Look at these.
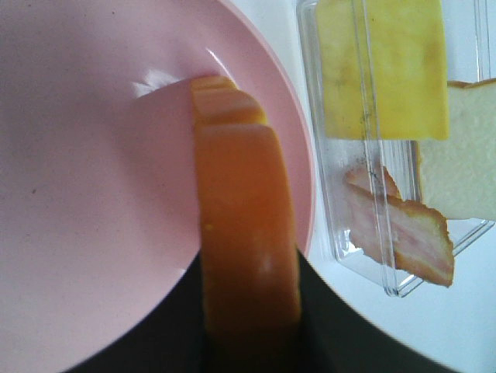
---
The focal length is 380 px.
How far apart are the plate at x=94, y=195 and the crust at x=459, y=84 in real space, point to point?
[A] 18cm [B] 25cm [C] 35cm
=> [B] 25cm
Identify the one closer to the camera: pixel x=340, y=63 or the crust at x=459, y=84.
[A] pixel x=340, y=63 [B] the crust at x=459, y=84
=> [A] pixel x=340, y=63
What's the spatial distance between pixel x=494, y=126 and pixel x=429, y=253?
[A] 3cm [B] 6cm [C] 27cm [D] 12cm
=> [D] 12cm
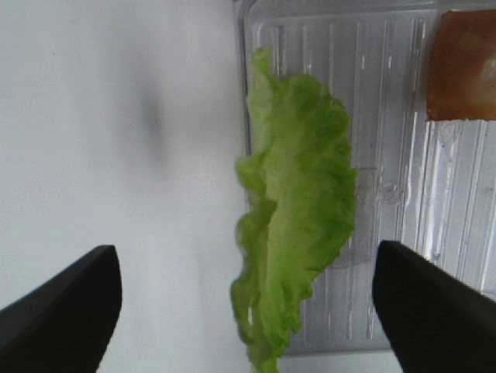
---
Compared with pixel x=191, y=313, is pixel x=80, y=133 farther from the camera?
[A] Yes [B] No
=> [B] No
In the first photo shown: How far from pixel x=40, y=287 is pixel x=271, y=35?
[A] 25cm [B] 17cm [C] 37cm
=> [B] 17cm
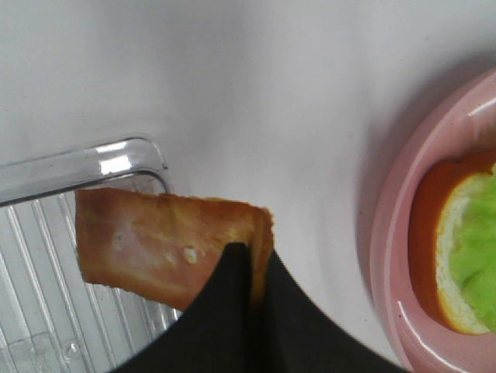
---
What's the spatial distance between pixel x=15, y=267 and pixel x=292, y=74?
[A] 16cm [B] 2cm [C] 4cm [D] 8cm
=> [A] 16cm
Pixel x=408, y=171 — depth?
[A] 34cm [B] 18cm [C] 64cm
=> [B] 18cm
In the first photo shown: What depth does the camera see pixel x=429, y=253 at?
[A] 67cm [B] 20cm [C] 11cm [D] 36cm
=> [B] 20cm
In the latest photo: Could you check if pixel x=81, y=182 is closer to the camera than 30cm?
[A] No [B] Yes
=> [B] Yes
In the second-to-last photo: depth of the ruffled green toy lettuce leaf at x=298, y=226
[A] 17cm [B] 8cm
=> [A] 17cm
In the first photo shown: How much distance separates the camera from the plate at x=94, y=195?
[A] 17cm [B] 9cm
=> [A] 17cm
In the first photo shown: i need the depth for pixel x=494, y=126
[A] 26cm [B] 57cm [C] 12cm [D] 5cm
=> [A] 26cm
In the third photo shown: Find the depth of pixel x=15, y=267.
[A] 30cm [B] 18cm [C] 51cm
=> [B] 18cm
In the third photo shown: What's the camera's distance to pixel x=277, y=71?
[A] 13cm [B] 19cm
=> [B] 19cm
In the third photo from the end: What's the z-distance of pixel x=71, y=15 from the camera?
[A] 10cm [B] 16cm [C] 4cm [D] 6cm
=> [B] 16cm
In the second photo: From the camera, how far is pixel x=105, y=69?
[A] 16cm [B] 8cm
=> [A] 16cm
